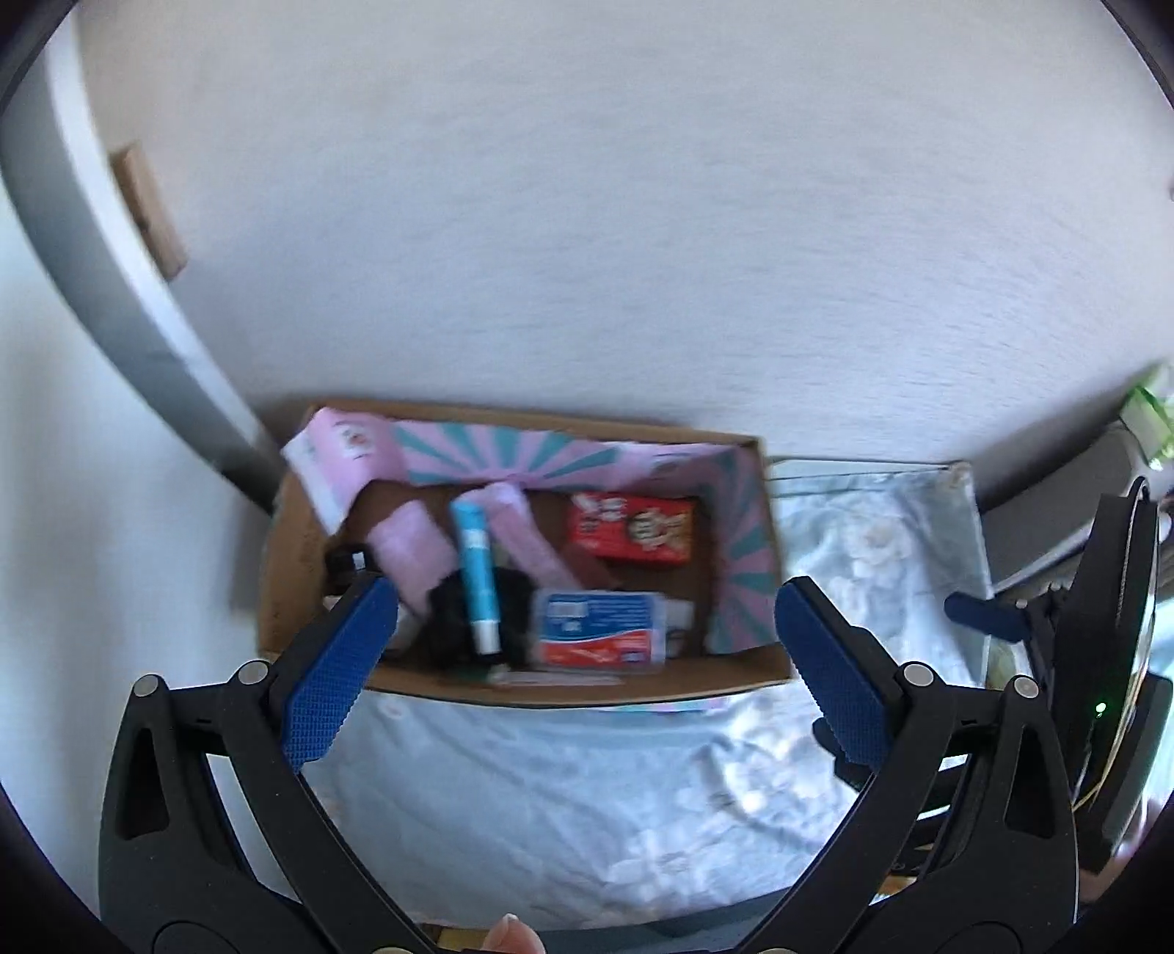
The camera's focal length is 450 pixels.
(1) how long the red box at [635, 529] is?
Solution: 3.8 in.
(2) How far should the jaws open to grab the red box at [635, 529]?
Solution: 2.0 in.
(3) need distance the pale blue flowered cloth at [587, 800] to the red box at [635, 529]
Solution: 8.6 in.
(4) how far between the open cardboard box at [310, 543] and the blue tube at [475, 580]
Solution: 5.0 in.
